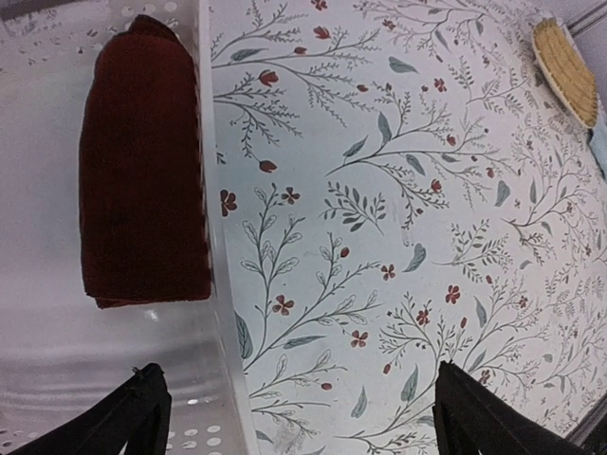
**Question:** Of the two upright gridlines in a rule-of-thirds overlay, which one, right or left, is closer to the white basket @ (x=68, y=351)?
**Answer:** Left

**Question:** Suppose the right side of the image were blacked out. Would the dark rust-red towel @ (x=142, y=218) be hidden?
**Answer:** No

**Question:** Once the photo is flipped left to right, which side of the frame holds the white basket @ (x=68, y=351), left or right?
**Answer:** Right

